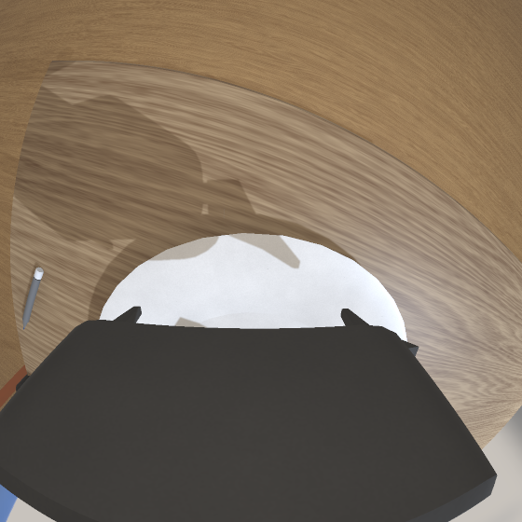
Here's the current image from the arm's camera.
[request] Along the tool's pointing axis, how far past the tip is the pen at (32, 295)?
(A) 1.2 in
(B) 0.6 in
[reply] (A)
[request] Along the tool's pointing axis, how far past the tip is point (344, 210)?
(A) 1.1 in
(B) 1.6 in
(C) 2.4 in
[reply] (B)
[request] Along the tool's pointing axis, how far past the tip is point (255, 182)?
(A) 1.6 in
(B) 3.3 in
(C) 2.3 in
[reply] (A)
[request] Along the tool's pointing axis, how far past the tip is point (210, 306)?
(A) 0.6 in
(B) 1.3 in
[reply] (B)
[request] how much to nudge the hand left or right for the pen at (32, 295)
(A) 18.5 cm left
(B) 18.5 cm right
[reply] (A)
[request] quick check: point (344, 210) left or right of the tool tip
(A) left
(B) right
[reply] (B)
